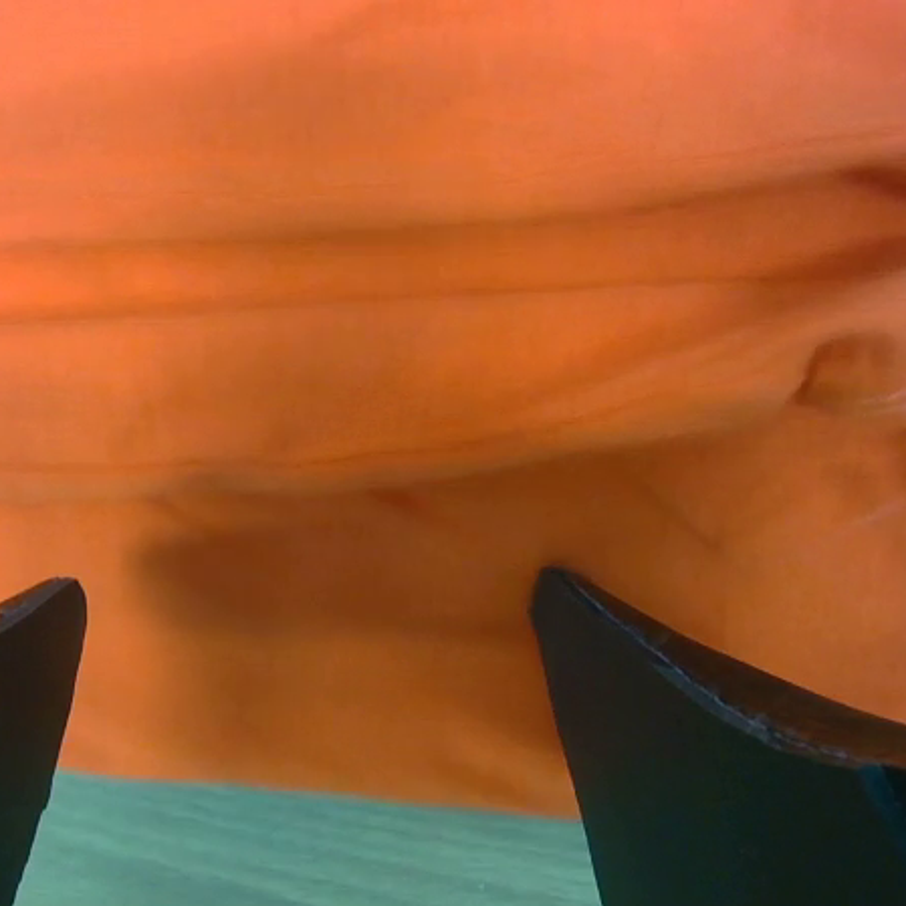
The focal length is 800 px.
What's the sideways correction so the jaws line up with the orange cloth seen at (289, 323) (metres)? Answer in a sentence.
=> Compared with the fingertips, the orange cloth seen at (289, 323) sits off to the side by 0.004 m to the left.
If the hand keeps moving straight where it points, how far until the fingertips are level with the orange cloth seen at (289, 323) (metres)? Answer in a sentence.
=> For the fingertips to be even with the orange cloth seen at (289, 323), the arm must advance 0.040 m.
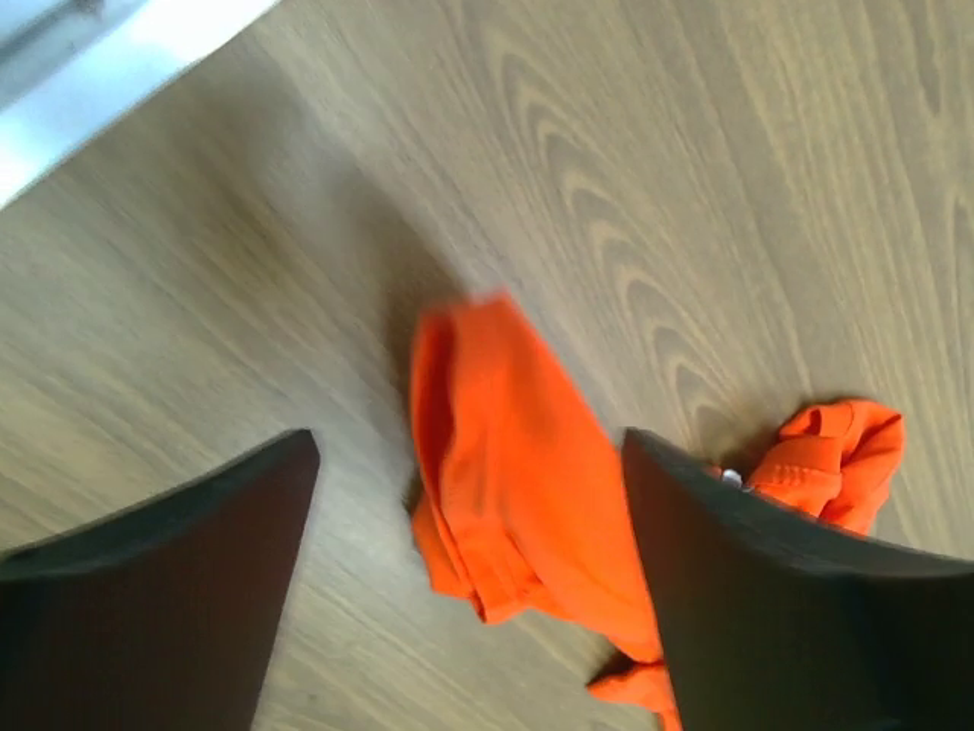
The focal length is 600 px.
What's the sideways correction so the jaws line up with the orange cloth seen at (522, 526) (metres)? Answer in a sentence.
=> Compared with the fingertips, the orange cloth seen at (522, 526) sits off to the side by 0.017 m to the right.
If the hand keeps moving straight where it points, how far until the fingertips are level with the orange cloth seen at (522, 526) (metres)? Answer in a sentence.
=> For the fingertips to be even with the orange cloth seen at (522, 526), the arm must advance 0.009 m.
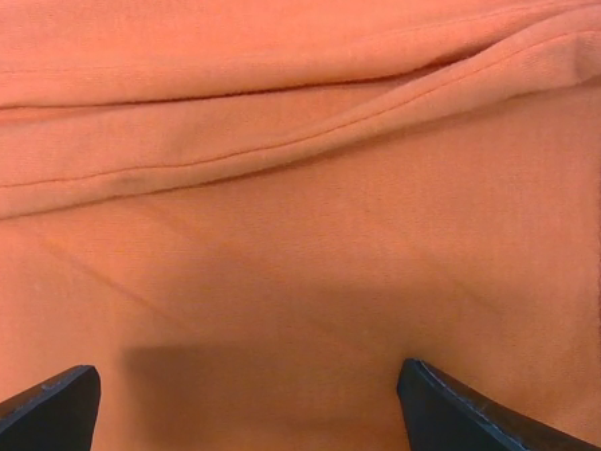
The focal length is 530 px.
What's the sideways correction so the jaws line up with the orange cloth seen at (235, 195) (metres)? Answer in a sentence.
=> Compared with the fingertips, the orange cloth seen at (235, 195) sits off to the side by 0.003 m to the left.
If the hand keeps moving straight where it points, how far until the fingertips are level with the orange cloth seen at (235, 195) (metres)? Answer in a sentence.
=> For the fingertips to be even with the orange cloth seen at (235, 195), the arm must advance 0.038 m.
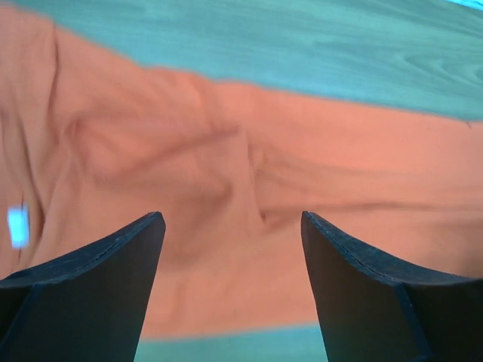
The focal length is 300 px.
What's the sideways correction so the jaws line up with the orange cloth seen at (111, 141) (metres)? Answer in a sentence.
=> Compared with the fingertips, the orange cloth seen at (111, 141) sits off to the side by 0.101 m to the left.
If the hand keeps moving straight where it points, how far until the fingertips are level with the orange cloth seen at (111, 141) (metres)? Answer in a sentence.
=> For the fingertips to be even with the orange cloth seen at (111, 141), the arm must advance 0.097 m.
